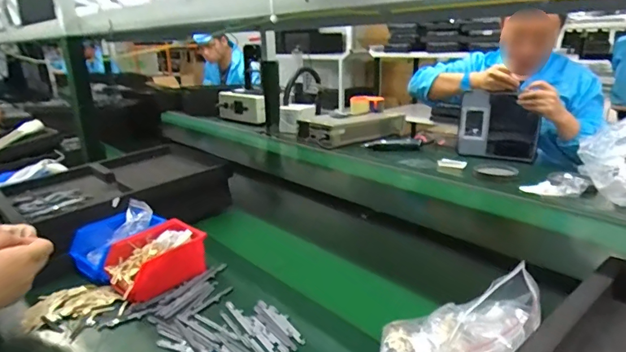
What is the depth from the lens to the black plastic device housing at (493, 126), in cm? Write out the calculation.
Opposite edges: (459, 119), (539, 129)
Real size across the view ≈ 25.7 cm
Size in the image = √((539 - 459)² + (129 - 119)²) = 81 px
Focal length ≈ 440 px
Depth = focal length × real size / size in the image = 440 × 25.7 / 81 = 139.6 cm
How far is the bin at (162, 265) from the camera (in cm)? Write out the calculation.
Opposite edges: (112, 286), (204, 246)
Real size across the view ≈ 16.8 cm
Size in the image = √((204 - 112)² + (286 - 246)²) = 100 px
Depth = focal length × real size / size in the image = 440 × 16.8 / 100 = 73.9 cm
